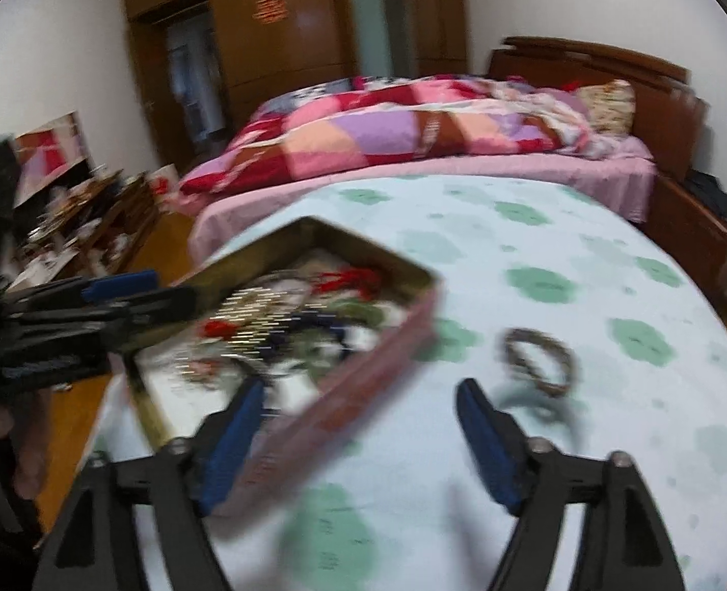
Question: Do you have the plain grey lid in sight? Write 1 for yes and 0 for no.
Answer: 0

Question: Point to a tin, then give the depth in cm.
Answer: (367, 361), 16 cm

Question: The surface at (324, 140) is less than 60 cm from camera, true? Write 1 for yes and 0 for no.
Answer: 0

Question: What is the true 3D distance from the surface at (541, 98) to the surface at (273, 96)? [cm] A rough figure will do. Number only.
Answer: 257

